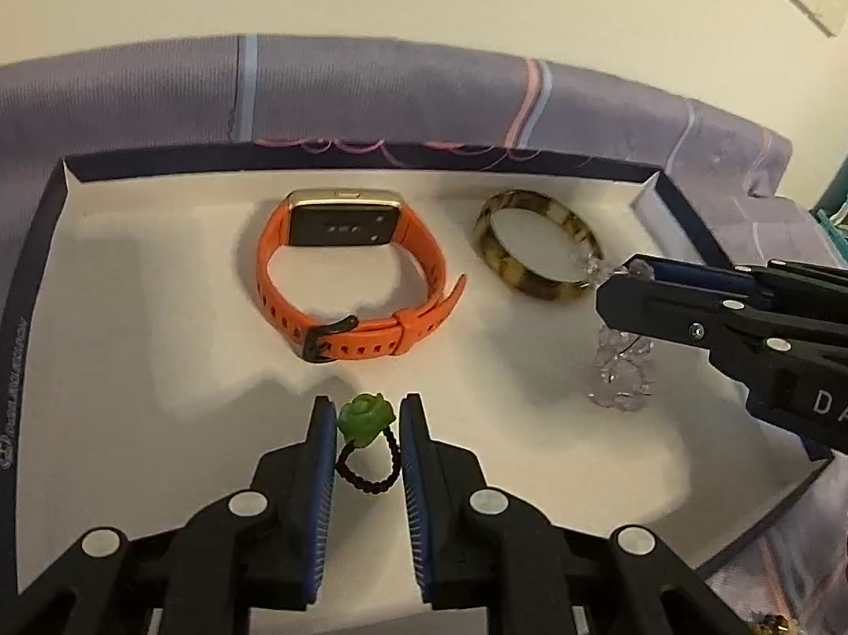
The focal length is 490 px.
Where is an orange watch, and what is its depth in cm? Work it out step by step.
Pixel: (309, 215)
Edge pixels: (287, 198), (408, 350)
Size in the image = √((408 - 287)² + (350 - 198)²) = 194 px
Real size ≈ 6.7 cm
Distance from the camera = focal length · real size / size in the image = 490 · 6.7 / 194 = 16.9 cm
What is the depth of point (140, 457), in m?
0.123
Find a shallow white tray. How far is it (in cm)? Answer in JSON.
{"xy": [160, 386], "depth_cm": 13.8}
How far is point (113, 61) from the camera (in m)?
0.193
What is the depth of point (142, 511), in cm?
11.3
